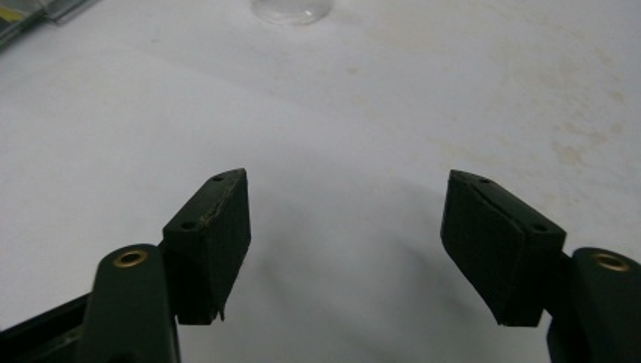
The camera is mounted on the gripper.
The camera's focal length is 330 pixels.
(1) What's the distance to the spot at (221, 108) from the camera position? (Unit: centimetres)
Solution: About 15.2 cm
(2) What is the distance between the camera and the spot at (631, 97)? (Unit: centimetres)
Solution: About 15.5 cm
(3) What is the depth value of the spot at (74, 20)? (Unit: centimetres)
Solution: About 19.0 cm
